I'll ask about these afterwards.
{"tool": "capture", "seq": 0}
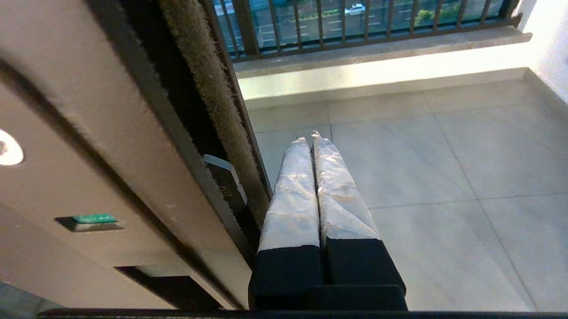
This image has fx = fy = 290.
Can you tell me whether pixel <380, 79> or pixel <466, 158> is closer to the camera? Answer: pixel <466, 158>
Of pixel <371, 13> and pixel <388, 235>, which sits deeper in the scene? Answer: pixel <371, 13>
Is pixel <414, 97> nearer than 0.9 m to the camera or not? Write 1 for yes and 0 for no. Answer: 0
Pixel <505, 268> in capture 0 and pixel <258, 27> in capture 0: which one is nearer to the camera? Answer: pixel <505, 268> in capture 0
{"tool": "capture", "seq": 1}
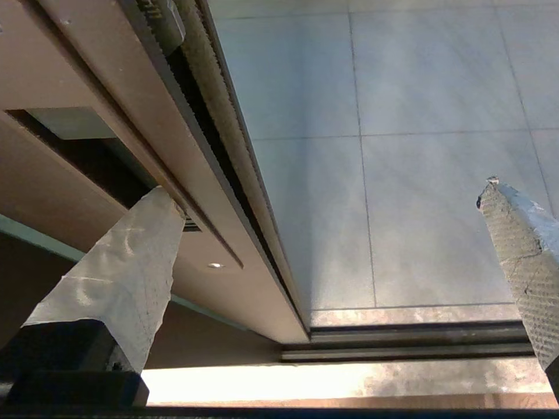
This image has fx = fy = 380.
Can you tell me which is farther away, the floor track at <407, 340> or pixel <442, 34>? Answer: pixel <442, 34>
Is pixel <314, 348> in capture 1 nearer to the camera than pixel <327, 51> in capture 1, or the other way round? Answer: pixel <314, 348> in capture 1
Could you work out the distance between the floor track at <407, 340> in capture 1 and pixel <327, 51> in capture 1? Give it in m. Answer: 1.08
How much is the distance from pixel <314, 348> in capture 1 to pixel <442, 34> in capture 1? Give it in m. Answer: 1.25
